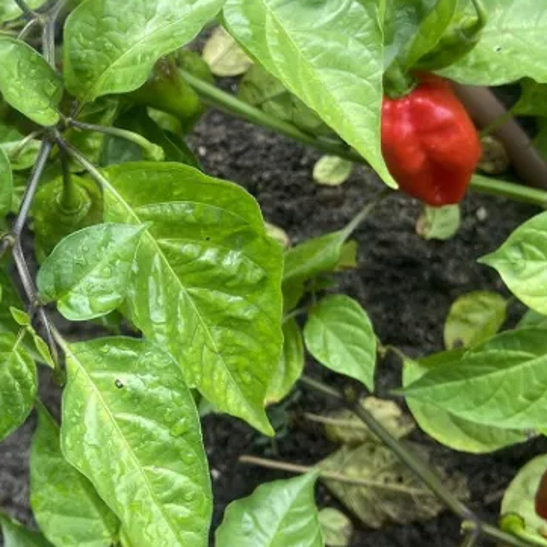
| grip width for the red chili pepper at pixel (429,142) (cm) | 3 |
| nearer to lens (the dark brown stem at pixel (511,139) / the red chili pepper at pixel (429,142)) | red chili pepper |
